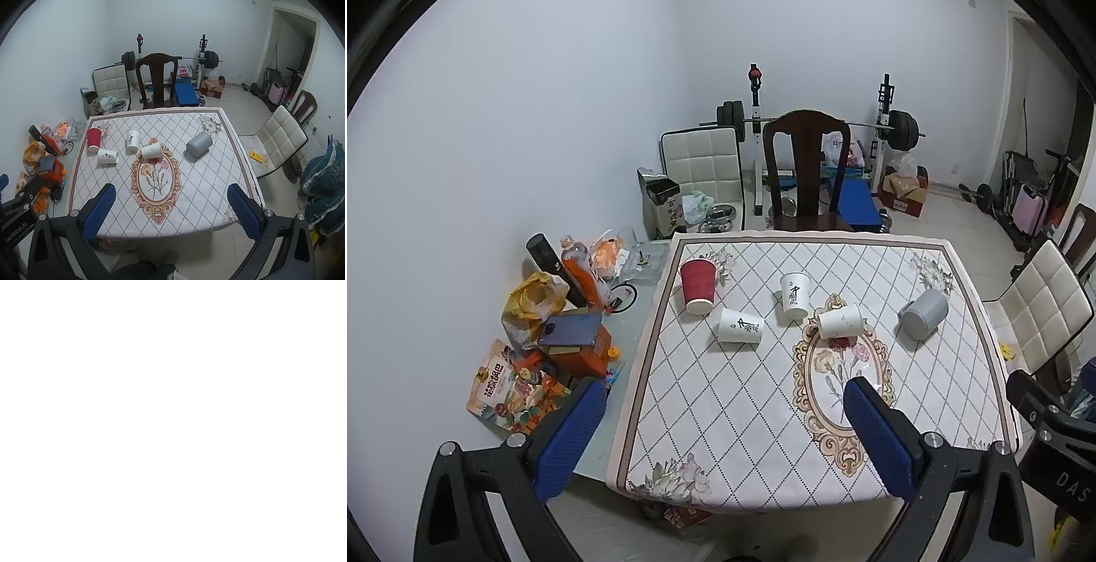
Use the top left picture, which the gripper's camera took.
<question>Guess how far the patterned table at pixel (194, 204) is from the lens. Report lengths in cm.</question>
<answer>49.0 cm</answer>
<question>Quick one: depth of the cream chair at pixel (278, 137) (cm)?</question>
<answer>86.2 cm</answer>
<question>Can you estimate how wide the white printed cup at pixel (107, 156) actually is (cm)?</question>
<answer>6.2 cm</answer>
